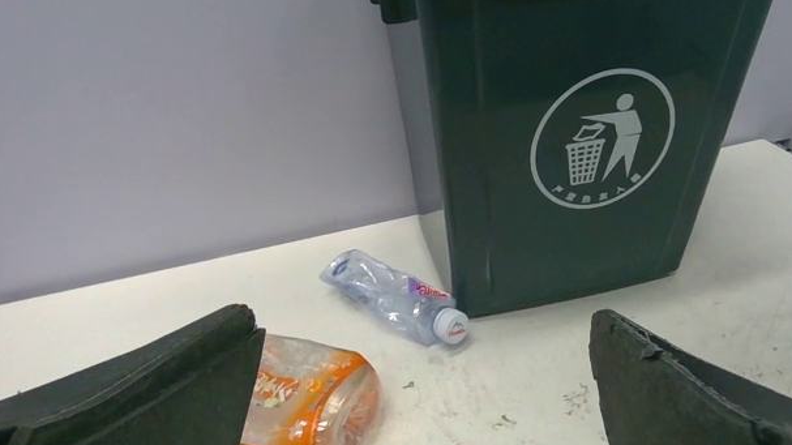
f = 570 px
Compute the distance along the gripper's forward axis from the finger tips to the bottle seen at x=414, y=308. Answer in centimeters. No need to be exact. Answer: 24 cm along the approach axis.
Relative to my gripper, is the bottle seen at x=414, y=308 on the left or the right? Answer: Confirmed: left.
